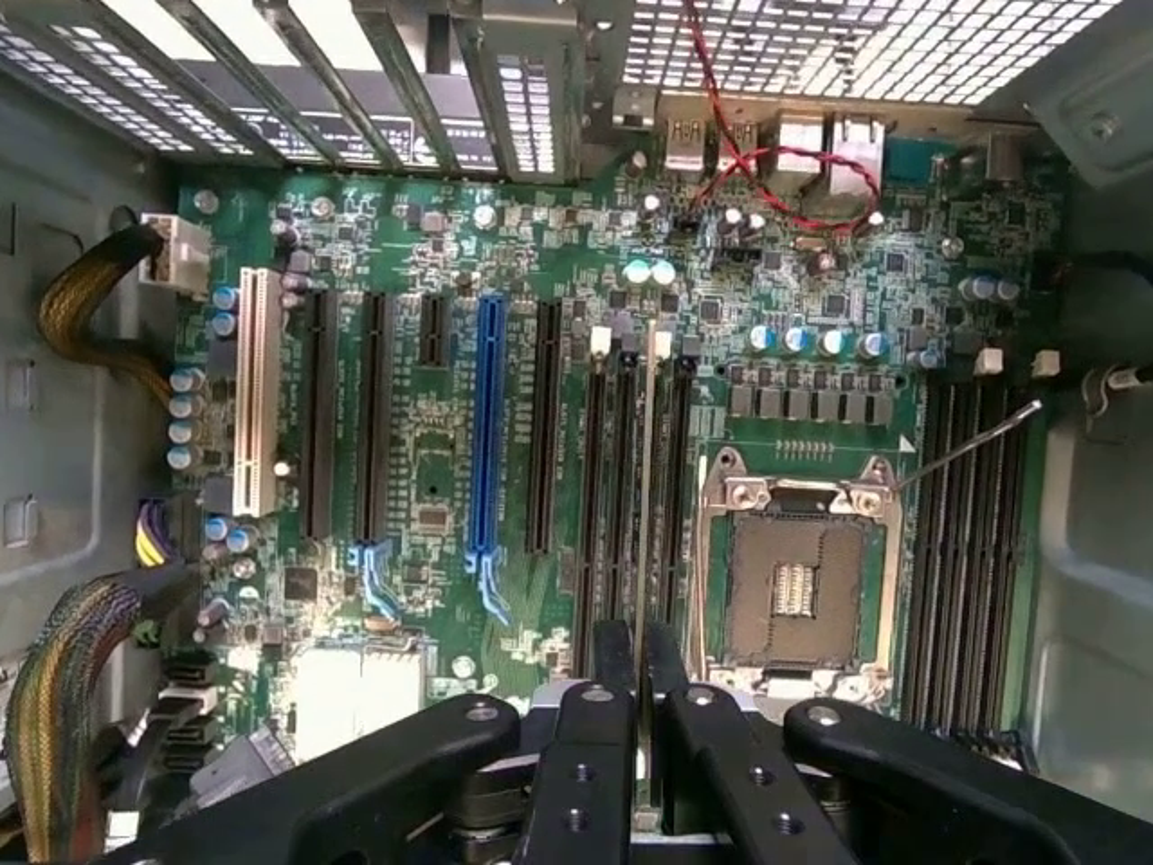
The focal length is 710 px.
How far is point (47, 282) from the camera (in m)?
0.201
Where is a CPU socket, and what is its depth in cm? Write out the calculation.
Pixel: (793, 577)
Edge pixels: (791, 668), (798, 517)
Apparent span = √((798 - 791)² + (668 - 517)²) = 151 px
True span ≈ 5.6 cm
Distance = focal length · true span / apparent span = 710 · 5.6 / 151 = 26.3 cm
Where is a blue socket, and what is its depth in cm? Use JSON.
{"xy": [485, 426], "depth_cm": 24.6}
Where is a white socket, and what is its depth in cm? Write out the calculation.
Pixel: (256, 388)
Edge pixels: (254, 518), (262, 269)
Apparent span = √((262 - 254)² + (518 - 269)²) = 249 px
True span ≈ 8.4 cm
Distance = focal length · true span / apparent span = 710 · 8.4 / 249 = 24.0 cm
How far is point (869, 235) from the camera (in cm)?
25.3
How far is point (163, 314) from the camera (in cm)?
24.5
